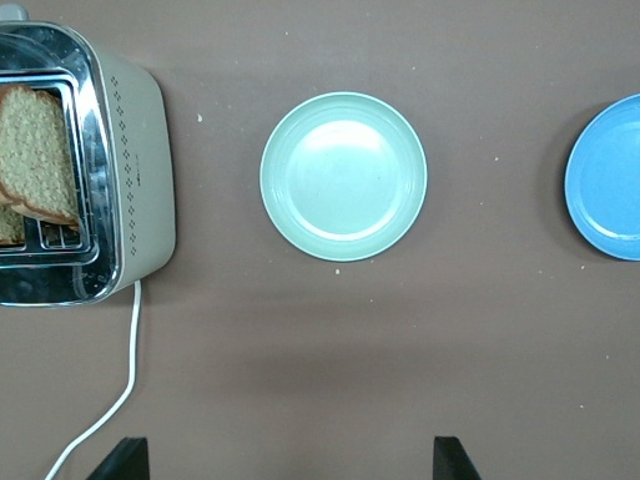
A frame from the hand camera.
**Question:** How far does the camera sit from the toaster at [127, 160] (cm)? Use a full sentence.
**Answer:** Seen from the camera, the toaster at [127, 160] lies at a depth of 46.5 cm.

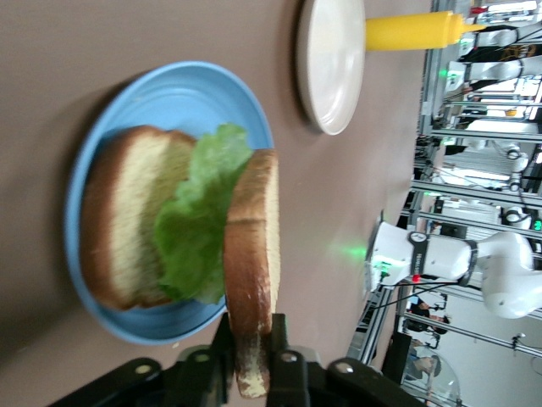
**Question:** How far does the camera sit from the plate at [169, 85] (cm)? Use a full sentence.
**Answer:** Seen from the camera, the plate at [169, 85] lies at a depth of 21.3 cm.

